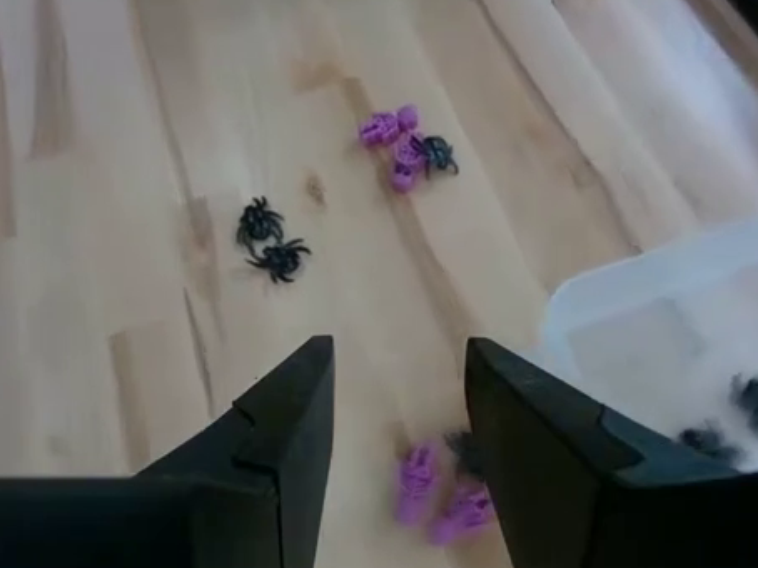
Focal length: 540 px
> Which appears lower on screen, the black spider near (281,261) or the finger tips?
the finger tips
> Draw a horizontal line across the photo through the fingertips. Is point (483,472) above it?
no
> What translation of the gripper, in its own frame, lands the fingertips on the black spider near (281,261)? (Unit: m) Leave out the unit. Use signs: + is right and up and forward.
-0.052, -0.038, 0.175
